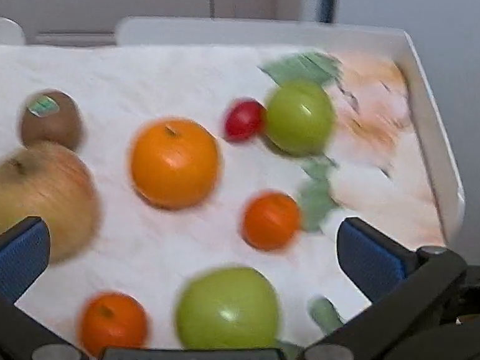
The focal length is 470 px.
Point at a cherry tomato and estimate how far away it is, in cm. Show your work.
Location: (245, 118)
Endpoints: (244, 99), (244, 141)
Size in pixels = 141 − 99 = 42 px
Real size ≈ 3.1 cm
Distance = focal length × real size / size in pixels = 470 × 3.1 / 42 = 34.7 cm
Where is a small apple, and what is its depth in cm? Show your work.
Location: (301, 115)
Endpoints: (290, 154), (308, 81)
Size in pixels = √((308 − 290)² + (154 − 81)²) = 75 px
Real size ≈ 5.4 cm
Distance = focal length × real size / size in pixels = 470 × 5.4 / 75 = 33.8 cm
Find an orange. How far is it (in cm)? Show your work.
Location: (172, 157)
Endpoints: (130, 163), (220, 163)
Size in pixels = 220 − 130 = 90 px
Real size ≈ 5.7 cm
Distance = focal length × real size / size in pixels = 470 × 5.7 / 90 = 29.8 cm
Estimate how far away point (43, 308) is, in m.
0.251
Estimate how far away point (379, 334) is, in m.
0.061
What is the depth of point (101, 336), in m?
0.214
